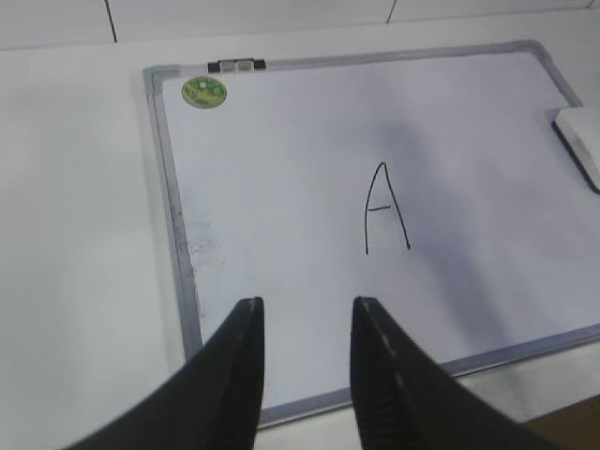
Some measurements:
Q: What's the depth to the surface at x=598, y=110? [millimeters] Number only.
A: 669
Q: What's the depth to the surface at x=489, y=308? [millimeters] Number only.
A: 498
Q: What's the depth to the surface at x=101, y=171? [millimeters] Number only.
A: 515
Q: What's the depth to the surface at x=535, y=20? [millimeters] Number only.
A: 795
